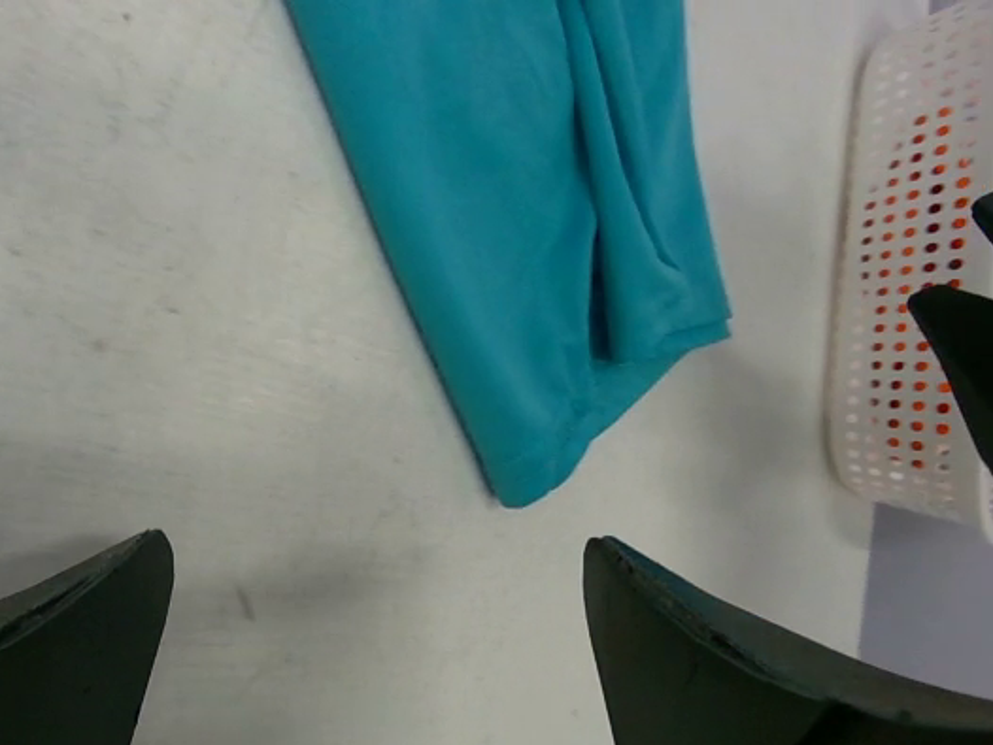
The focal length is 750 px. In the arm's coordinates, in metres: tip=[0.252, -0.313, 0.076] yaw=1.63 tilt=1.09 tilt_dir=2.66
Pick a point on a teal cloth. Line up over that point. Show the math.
Teal cloth: pixel (514, 132)
Where the gripper would land: (225, 522)
Offset right in the image ≈ 0.093 m
Offset up in the image ≈ 0.123 m
Image right, in the arm's axes = (cos(yaw), sin(yaw)) = (cos(1.63), sin(1.63)) = (-0.059, 0.998)
Image up, in the arm's axes = (-sin(yaw), cos(yaw)) = (-0.998, -0.059)
Move = offset right × image right + offset up × image up = 0.093 × (-0.059, 0.998) + 0.123 × (-0.998, -0.059) = (-0.128, 0.086) m
Goal = tip + move = (0.252, -0.313) + (-0.128, 0.086) = (0.124, -0.227) m
Length of the move = √((-0.128)² + 0.086²) = 0.154 m
Lined up before moving (within 0.02 m)? 0.154 ≥ 0.02, so no
